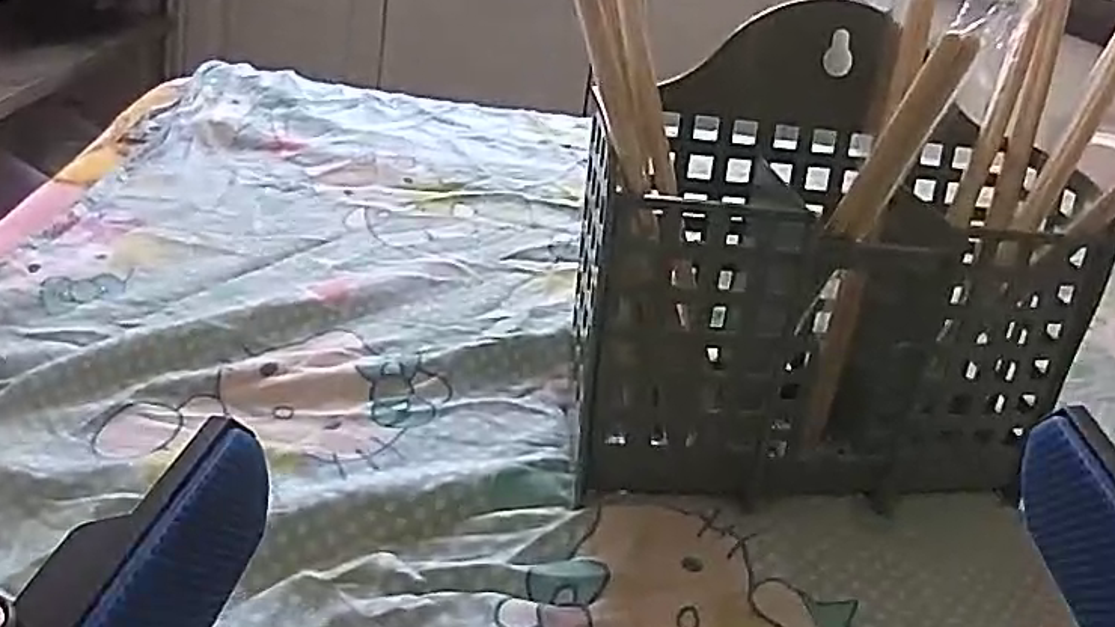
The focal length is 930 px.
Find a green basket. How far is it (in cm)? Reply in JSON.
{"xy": [704, 290], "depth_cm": 27.5}
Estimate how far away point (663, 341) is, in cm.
28.0
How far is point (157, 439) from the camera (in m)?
0.276
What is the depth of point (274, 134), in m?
0.571
